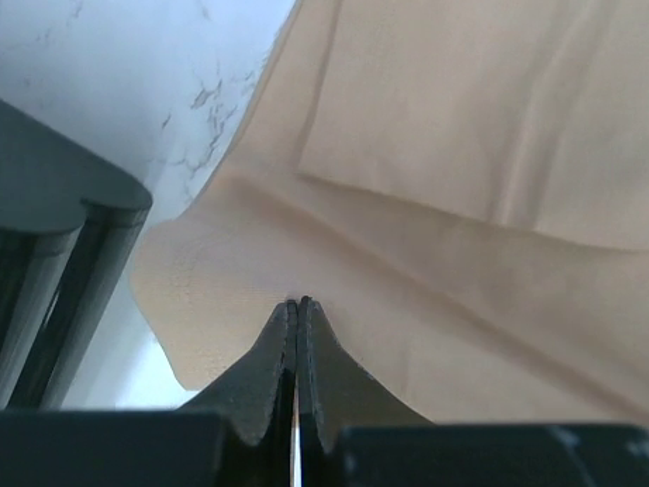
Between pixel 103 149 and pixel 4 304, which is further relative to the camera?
pixel 103 149

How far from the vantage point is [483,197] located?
9.97 inches

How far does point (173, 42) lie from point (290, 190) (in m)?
0.091

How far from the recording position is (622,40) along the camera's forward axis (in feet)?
0.763

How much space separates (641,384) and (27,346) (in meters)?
0.272

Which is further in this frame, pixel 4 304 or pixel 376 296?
pixel 376 296

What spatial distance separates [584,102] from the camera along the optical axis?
23.8 centimetres

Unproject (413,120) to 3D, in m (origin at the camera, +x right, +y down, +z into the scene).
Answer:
(0.039, -0.055, 0.247)

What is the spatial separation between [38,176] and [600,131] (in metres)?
0.234

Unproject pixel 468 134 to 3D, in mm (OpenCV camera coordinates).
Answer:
(63, -48, 245)

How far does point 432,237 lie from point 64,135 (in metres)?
0.192

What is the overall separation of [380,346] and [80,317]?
14.5 centimetres

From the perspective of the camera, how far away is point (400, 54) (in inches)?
9.56

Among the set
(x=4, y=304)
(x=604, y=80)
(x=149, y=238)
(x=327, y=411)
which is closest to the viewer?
(x=327, y=411)

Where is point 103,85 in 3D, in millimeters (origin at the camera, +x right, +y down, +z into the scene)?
(-110, -79, 269)

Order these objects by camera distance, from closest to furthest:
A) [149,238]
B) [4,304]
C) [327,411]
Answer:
[327,411] < [4,304] < [149,238]

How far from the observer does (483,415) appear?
276 mm

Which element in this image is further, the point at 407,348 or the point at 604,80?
the point at 407,348

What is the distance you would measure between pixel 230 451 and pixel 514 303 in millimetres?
248

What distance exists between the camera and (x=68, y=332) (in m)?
0.253

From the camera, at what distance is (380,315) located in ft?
0.896

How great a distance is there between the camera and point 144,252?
26.9cm

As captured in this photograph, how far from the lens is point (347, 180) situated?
25.8 cm
